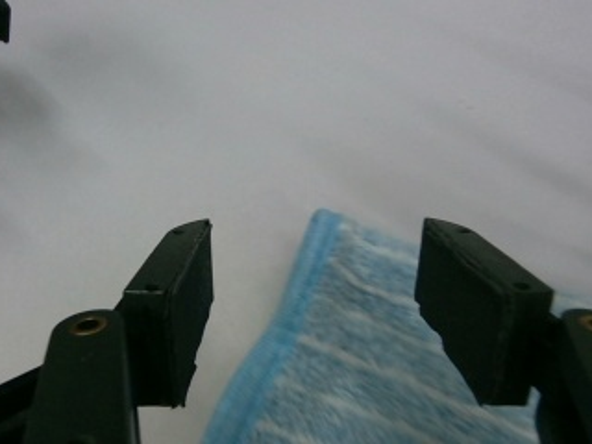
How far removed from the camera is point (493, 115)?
217 millimetres

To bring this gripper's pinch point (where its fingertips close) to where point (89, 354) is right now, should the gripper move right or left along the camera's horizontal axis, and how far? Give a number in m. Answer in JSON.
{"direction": "left", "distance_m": 0.035}

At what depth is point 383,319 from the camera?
0.531 ft

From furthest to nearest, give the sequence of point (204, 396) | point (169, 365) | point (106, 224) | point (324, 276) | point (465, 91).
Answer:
point (465, 91), point (106, 224), point (324, 276), point (204, 396), point (169, 365)

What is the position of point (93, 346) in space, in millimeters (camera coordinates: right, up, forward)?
(-31, -19, 59)

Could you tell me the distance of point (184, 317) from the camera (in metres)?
0.075

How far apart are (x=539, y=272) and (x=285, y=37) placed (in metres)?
0.206

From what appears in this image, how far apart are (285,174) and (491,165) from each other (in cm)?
10.1

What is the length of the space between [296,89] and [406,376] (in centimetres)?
16.8

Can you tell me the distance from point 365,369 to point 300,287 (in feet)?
0.136

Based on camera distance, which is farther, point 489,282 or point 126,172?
point 126,172

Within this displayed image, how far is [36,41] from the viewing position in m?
0.291

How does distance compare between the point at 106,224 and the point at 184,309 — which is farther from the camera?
the point at 106,224

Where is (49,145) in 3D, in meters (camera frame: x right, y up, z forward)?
(-0.145, 0.045, 0.229)

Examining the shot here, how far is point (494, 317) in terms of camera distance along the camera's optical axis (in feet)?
0.239

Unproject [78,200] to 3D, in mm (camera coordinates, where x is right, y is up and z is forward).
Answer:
(-114, 11, 205)

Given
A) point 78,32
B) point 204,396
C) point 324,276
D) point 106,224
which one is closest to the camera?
point 204,396

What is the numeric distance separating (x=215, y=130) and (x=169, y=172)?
3.7cm

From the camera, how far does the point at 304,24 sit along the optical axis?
275mm

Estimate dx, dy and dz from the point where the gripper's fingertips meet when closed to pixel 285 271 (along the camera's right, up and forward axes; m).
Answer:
(-0.009, -0.015, 0.063)

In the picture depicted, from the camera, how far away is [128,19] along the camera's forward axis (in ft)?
0.974

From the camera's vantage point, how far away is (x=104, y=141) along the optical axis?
0.228 meters

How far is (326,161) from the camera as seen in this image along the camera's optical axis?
0.208 metres

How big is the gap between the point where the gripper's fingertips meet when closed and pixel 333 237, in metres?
0.072

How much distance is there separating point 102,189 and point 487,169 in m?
0.196

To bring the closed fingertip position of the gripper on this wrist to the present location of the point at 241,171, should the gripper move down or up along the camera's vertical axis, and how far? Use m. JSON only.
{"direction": "up", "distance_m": 0.033}

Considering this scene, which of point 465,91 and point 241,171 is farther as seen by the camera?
point 465,91
